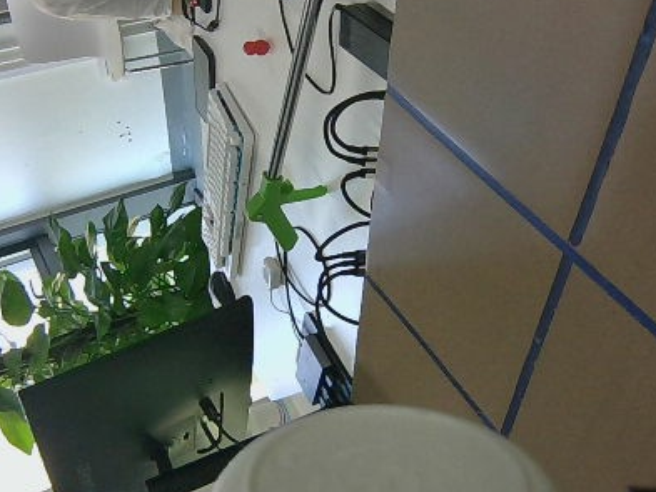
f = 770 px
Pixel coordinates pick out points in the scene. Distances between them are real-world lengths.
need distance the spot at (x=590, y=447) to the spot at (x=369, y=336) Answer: around 341 millimeters
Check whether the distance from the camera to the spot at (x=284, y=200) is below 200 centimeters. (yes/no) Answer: yes
